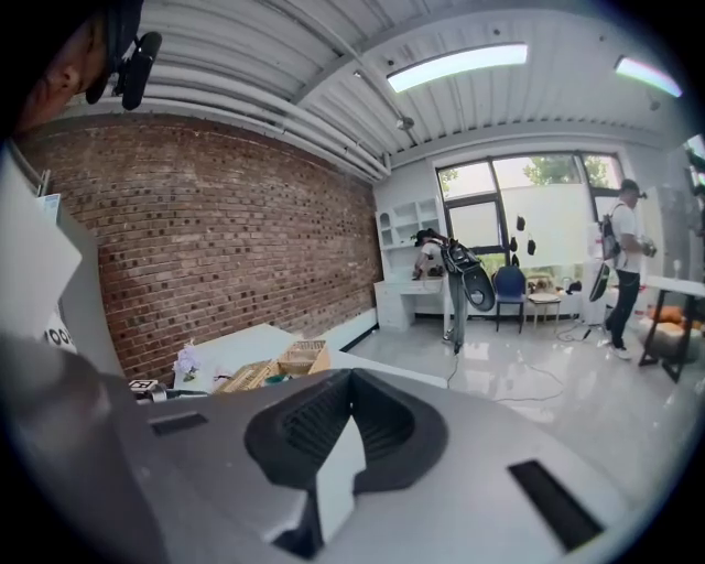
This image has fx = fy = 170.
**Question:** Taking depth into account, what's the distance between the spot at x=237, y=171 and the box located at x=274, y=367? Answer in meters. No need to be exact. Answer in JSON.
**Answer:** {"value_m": 1.5}

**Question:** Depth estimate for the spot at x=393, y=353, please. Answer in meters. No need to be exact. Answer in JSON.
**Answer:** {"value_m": 1.8}

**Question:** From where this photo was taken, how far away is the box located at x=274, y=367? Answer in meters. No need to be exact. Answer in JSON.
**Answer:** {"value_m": 0.4}

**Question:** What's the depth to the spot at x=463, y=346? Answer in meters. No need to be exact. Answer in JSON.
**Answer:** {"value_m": 1.7}

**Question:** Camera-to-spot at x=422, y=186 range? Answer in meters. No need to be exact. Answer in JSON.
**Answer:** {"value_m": 2.3}

